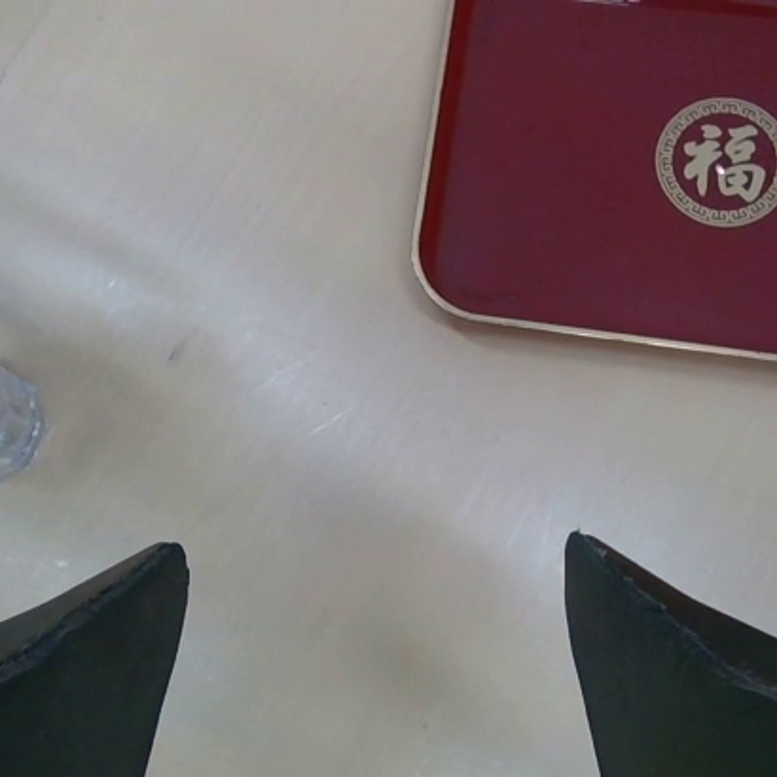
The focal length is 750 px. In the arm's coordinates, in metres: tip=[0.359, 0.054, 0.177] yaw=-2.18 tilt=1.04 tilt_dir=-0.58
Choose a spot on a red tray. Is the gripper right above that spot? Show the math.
Red tray: at (582, 213)
Spot straight below the gripper: (407, 570)
Error right in the image ~ 0.073 m
Error up in the image ~ 0.141 m
Image right, in the arm's axes = (cos(yaw), sin(yaw)) = (cos(-2.18), sin(-2.18)) = (-0.572, -0.820)
Image up, in the arm's axes = (-sin(yaw), cos(yaw)) = (0.820, -0.572)
Move = error right * image right + error up * image up = 0.073 * (-0.572, -0.820) + 0.141 * (0.820, -0.572) = (0.074, -0.141) m
Target = tip + move = (0.359, 0.054) + (0.074, -0.141) = (0.433, -0.087) m
Distance to move = sqrt(0.074**2 + (-0.141)**2) = 0.159 m
Lined up (within 0.02 m)? 0.159 >= 0.02, so no
